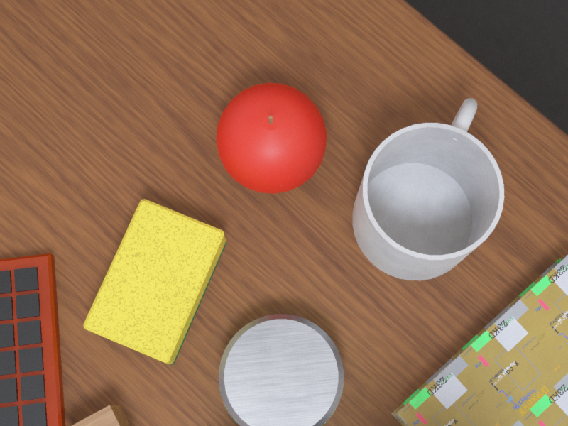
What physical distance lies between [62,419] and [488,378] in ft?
0.964

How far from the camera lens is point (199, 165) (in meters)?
0.665

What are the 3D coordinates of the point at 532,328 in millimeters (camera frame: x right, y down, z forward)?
(170, 79, 606)

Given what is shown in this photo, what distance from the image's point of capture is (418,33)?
0.689m

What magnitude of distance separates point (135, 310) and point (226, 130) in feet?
0.454

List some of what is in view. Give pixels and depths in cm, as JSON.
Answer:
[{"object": "can", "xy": [281, 373], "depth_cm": 59.7}, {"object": "sponge", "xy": [156, 282], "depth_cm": 61.3}]

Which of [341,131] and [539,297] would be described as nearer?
[539,297]

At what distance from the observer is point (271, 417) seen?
590 millimetres

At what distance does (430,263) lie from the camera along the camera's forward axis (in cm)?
57.1

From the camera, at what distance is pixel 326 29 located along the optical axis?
69.0 cm

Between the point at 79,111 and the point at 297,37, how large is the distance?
17.7cm

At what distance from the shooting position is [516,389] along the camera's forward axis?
0.597m

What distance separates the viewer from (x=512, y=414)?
1.946 feet

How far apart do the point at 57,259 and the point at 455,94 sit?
32.3cm

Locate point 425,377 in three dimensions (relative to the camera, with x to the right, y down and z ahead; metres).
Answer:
(0.101, 0.117, 0.631)

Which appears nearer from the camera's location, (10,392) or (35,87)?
(10,392)

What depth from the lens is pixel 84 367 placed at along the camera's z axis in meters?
0.632

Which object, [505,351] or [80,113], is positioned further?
[80,113]
